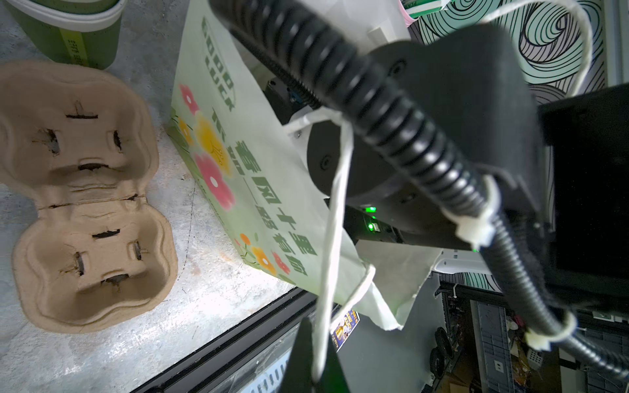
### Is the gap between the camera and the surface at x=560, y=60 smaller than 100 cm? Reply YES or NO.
YES

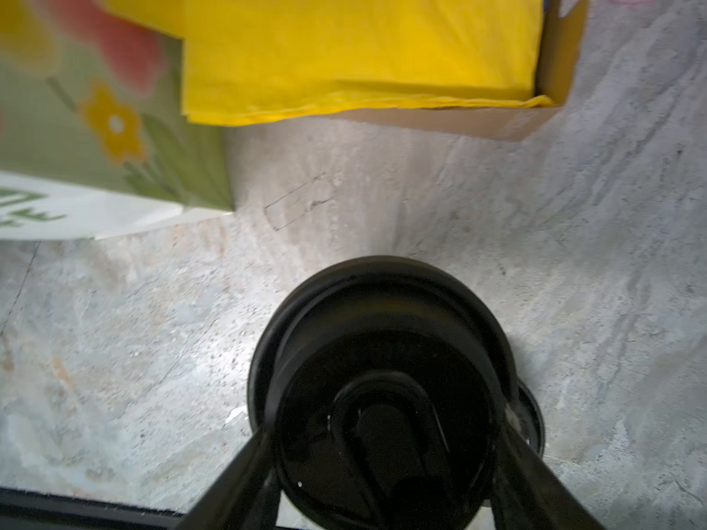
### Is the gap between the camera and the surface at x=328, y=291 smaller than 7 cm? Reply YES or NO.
NO

